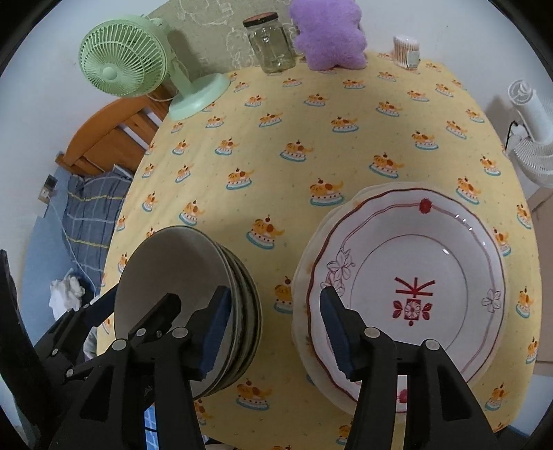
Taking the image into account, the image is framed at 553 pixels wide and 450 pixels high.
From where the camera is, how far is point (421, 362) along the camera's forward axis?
58mm

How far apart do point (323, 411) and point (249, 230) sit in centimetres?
21.0

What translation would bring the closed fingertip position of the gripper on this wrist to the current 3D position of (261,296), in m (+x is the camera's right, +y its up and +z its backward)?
(-0.015, -0.023, -0.081)

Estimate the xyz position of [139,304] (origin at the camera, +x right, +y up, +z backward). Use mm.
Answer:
(-117, -57, -149)

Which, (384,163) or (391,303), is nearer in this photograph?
(391,303)

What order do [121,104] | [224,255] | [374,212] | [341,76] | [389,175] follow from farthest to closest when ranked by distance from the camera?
1. [121,104]
2. [341,76]
3. [389,175]
4. [374,212]
5. [224,255]

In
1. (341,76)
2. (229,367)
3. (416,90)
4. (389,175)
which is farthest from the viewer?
(341,76)

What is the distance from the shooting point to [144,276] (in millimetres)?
157

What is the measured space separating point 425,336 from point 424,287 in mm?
42

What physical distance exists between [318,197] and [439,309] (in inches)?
6.60

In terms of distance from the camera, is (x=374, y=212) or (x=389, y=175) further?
(x=389, y=175)

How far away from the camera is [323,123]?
0.26m

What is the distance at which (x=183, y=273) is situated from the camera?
15.7 cm

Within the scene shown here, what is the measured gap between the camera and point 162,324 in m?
0.12

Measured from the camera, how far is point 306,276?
0.532 ft

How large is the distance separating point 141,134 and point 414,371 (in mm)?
902

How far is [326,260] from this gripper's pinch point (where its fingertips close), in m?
0.05

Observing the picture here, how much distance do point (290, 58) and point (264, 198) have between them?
0.34 metres

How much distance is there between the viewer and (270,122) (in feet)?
0.96

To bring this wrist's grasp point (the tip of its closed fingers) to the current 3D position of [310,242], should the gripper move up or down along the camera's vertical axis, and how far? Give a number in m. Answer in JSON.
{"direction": "up", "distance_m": 0.032}

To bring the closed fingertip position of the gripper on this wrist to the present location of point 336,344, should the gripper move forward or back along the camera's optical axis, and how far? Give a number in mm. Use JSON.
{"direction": "back", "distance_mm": 44}

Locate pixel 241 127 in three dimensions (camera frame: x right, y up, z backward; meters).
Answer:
(-0.055, 0.177, -0.310)

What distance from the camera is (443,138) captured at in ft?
0.66

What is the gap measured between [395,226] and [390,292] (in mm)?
54

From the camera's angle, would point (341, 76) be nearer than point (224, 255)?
No

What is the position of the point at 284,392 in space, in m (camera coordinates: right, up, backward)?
(0.009, -0.151, -0.168)

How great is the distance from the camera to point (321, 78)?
1.004 ft
